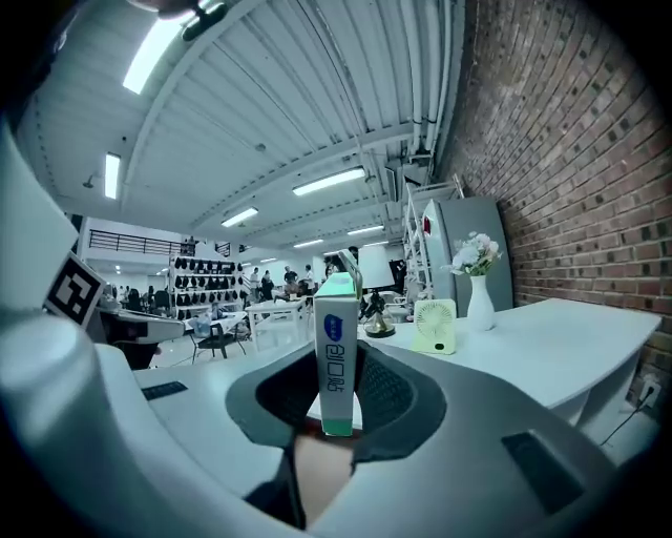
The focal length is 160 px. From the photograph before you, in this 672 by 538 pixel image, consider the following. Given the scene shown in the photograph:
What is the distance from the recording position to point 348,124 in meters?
1.605

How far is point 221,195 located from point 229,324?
2.528 m

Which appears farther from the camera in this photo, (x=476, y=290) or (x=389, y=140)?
(x=389, y=140)

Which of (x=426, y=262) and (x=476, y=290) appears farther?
(x=426, y=262)

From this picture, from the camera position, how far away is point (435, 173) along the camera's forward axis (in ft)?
6.938

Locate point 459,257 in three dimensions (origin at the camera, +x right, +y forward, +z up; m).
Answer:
(0.424, 0.482, 0.023)

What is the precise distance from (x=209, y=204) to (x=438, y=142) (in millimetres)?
4234

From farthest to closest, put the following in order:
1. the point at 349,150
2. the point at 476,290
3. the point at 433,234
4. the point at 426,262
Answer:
the point at 349,150 → the point at 426,262 → the point at 433,234 → the point at 476,290

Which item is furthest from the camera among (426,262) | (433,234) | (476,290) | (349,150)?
(349,150)

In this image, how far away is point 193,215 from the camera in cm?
300.4

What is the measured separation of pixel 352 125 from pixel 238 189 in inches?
89.46

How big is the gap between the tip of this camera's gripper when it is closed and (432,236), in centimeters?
142.1

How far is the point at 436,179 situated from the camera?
84.12 inches

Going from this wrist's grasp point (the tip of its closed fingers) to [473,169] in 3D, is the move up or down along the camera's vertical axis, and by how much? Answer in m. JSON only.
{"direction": "up", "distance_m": 0.962}

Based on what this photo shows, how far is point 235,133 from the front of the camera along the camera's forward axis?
1427 mm

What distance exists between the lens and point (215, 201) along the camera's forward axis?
106.64 inches

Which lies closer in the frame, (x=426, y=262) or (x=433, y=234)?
(x=433, y=234)

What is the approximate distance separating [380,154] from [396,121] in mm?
623

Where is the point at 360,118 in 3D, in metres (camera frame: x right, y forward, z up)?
(0.266, 1.512, 1.762)

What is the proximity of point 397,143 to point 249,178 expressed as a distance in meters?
2.418

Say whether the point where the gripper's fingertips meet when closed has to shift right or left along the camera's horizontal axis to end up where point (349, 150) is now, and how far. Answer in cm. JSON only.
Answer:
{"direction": "right", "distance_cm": 14.6}

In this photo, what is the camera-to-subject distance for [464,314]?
3.147 ft

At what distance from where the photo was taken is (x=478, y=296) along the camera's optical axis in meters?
0.458

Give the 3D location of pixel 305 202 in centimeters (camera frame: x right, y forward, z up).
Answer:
(-76.2, 345.2, 141.8)

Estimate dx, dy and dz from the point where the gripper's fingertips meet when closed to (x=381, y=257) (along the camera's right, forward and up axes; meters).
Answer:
(0.181, 0.526, 0.080)

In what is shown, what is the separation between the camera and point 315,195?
10.620ft

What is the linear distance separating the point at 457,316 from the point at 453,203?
842 mm
